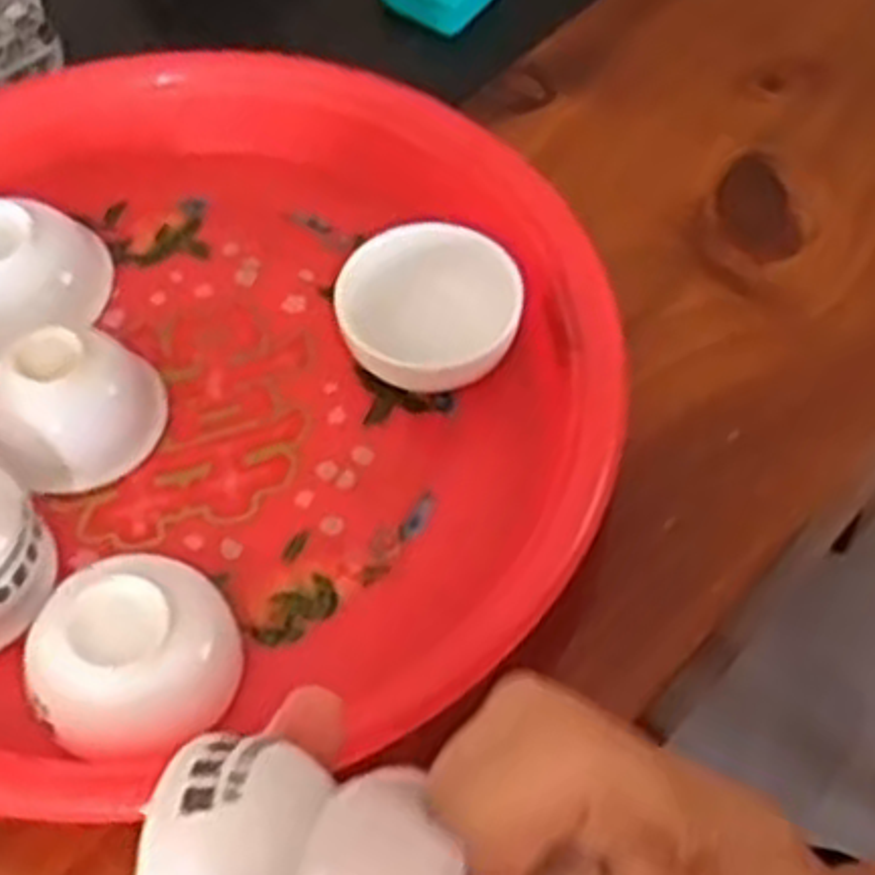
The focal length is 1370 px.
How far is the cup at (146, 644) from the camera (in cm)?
34.4
